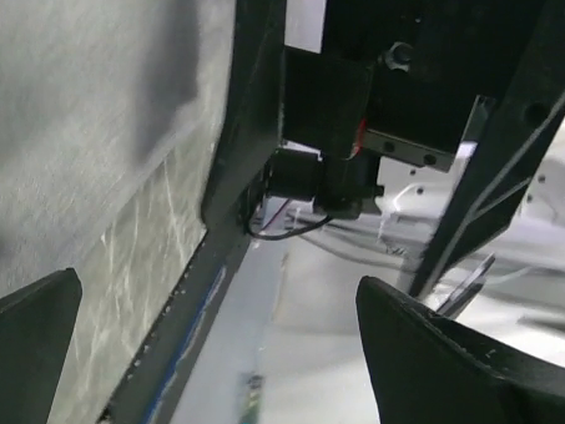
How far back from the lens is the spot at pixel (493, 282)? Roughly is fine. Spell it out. Ninety centimetres.
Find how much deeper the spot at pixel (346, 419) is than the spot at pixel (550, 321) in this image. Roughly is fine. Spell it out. Forty-one centimetres.
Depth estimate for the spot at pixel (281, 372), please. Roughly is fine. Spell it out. One hundred thirty-three centimetres.
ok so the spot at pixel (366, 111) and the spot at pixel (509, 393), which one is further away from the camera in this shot The spot at pixel (366, 111).
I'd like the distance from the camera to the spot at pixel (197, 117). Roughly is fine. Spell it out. Thirty-five centimetres.
